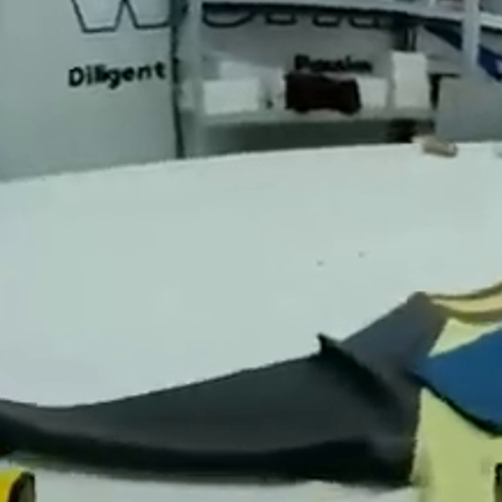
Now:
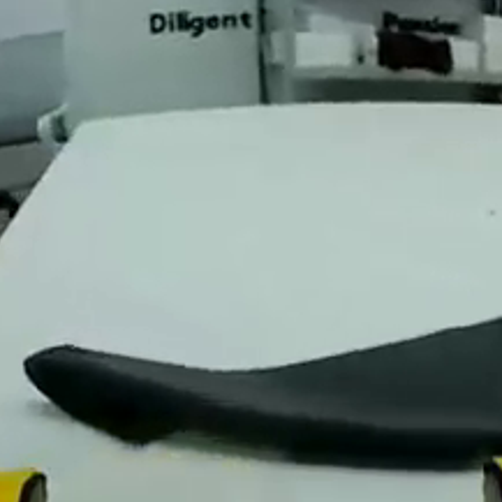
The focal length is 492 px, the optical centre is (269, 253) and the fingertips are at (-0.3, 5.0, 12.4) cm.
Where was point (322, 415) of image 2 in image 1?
[126, 441]
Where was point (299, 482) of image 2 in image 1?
[109, 494]
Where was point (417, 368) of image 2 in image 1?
[211, 404]
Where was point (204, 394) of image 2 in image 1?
[46, 427]
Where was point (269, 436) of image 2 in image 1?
[90, 458]
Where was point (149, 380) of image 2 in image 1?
[3, 416]
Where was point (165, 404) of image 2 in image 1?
[15, 436]
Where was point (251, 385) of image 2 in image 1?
[83, 418]
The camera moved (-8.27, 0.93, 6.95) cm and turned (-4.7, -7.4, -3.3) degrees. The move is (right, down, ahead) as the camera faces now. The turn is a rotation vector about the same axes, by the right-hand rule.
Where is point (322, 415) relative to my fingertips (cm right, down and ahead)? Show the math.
Same point in image 1: (126, 441)
Lens distortion: too large to triangulate
Depth by eye ≈ 21.7 cm
Right of the camera ≈ 2.4 cm
Down from the camera ≈ 7.5 cm
From the fingertips = (right, down, depth) - fingertips = (2.4, 7.5, 21.7) - (-0.3, 5.0, 12.4) = (2.7, 2.5, 9.3) cm
Between the fingers? no
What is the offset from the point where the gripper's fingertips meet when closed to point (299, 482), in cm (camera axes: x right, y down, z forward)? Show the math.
Same point in image 1: (109, 494)
Lens distortion: too large to triangulate
Depth by eye ≈ 19.9 cm
Right of the camera ≈ 1.3 cm
Down from the camera ≈ 10.0 cm
From the fingertips = (right, down, depth) - fingertips = (1.3, 10.0, 19.9) - (-0.3, 5.0, 12.4) = (1.6, 5.0, 7.5) cm
Between the fingers? no
